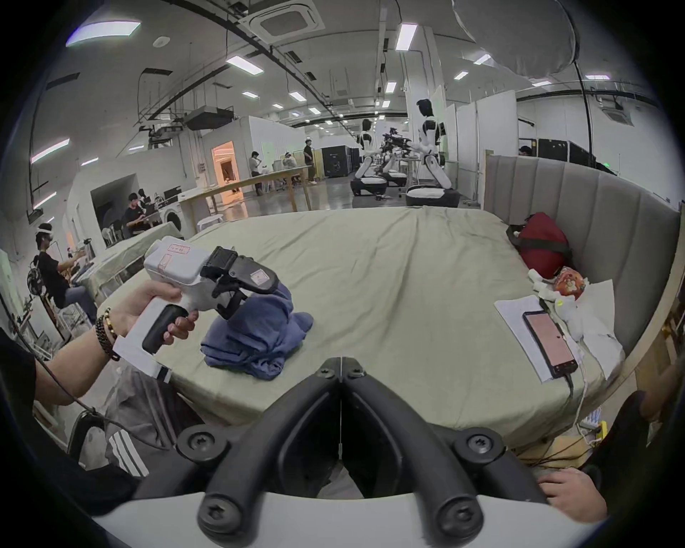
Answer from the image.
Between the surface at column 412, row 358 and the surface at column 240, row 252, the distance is 73.8 cm.
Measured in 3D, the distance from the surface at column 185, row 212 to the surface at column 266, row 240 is 237.0 cm.
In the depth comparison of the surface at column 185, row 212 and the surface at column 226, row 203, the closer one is the surface at column 185, row 212.
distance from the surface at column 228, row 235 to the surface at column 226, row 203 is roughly 665.0 cm
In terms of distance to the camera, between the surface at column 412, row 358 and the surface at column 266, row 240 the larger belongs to the surface at column 266, row 240.
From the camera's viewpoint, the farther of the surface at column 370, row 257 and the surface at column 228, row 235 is the surface at column 228, row 235.
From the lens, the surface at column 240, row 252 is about 75.9 cm away.
